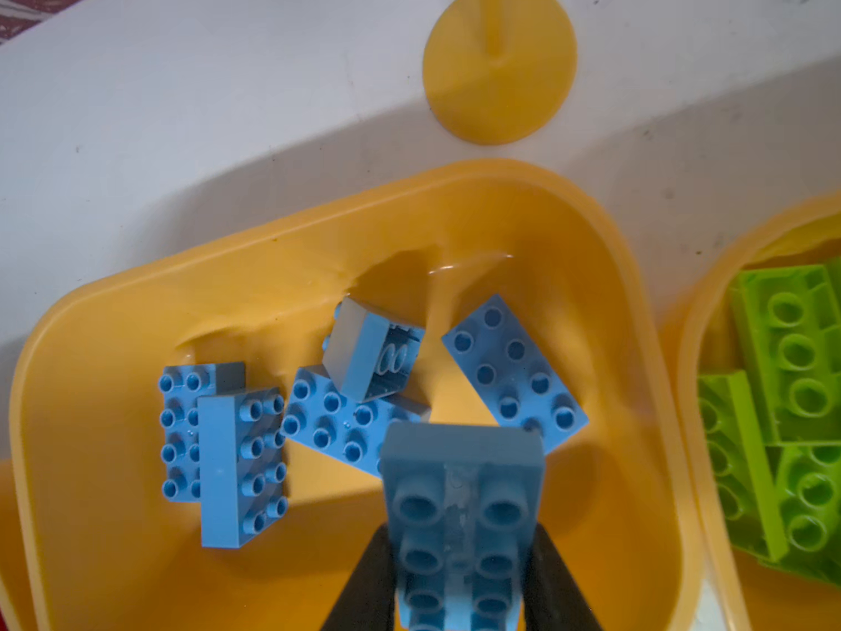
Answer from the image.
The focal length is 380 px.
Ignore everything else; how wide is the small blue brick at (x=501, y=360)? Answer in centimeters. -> I'd put it at 3 cm.
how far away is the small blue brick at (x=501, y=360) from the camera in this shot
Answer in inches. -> Depth: 6 in.
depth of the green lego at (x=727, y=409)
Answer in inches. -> I'd say 5 in.
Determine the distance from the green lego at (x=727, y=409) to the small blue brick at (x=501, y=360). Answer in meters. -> Around 0.09 m.
